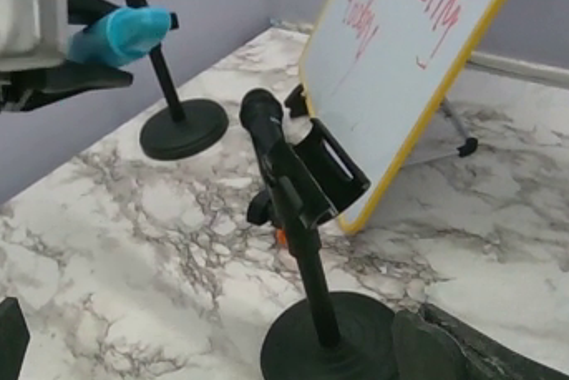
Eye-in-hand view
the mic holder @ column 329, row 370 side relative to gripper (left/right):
right
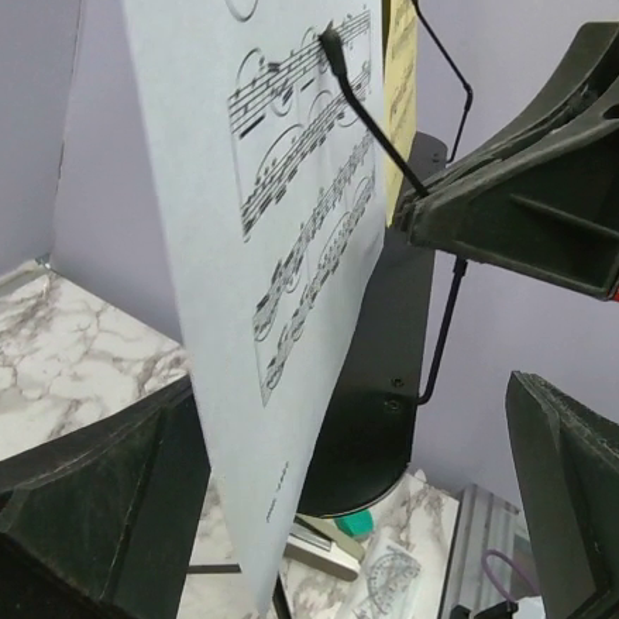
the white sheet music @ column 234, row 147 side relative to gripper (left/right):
left
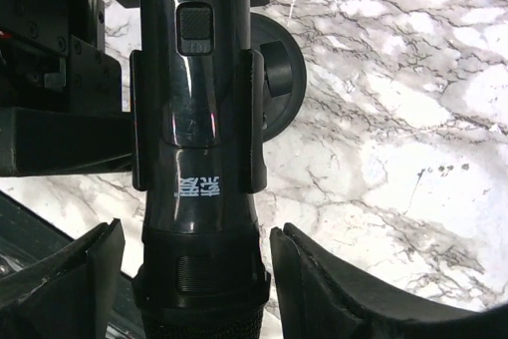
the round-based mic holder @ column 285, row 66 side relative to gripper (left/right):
right
